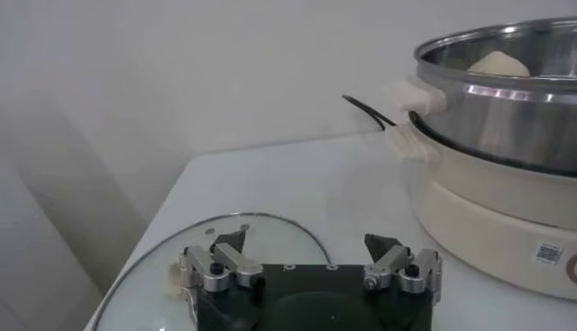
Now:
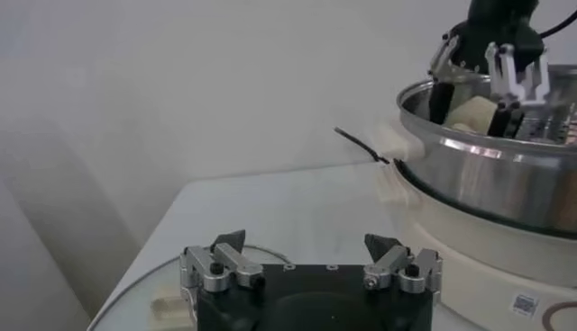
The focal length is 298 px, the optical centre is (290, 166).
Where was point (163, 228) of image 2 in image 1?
[172, 200]
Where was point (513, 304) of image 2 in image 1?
[536, 254]
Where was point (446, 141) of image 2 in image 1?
[470, 88]
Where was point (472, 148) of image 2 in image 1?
[498, 93]
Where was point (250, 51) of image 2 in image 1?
[254, 18]
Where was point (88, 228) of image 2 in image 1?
[94, 207]
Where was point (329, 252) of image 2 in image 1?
[342, 217]
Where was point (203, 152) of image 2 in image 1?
[208, 126]
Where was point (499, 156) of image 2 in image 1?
[526, 97]
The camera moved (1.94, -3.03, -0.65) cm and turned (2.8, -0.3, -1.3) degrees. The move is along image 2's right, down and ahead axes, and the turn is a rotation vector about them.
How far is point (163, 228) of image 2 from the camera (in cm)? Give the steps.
Same point in image 1: (172, 200)
Lens distortion: small
Without the rotation = (172, 200) rotated by (-2.8, 0.3, 1.3) degrees = (172, 212)
Disparity in y = 212 - 228 = -16 px
Pixels from centre = 212 - 166 = 46 px
Depth = (focal length * move down - pixels from centre * move ahead) / disparity = (298 * (-3.03) - 46 * (-0.65)) / (-16) = (-902.94 - (-29.9)) / (-16) = -873.04 / (-16) = 54.6 cm
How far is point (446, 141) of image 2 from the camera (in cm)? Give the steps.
Same point in image 1: (470, 88)
Lens distortion: small
Without the rotation = (470, 88) rotated by (-2.8, 0.3, 1.3) degrees = (472, 107)
Disparity in y = 107 - 141 = -34 px
Pixels from centre = 107 - 166 = -59 px
Depth = (focal length * move down - pixels from centre * move ahead) / disparity = (298 * (-3.03) - (-59) * (-0.65)) / (-34) = (-902.94 - 38.35) / (-34) = -941.29 / (-34) = 27.7 cm
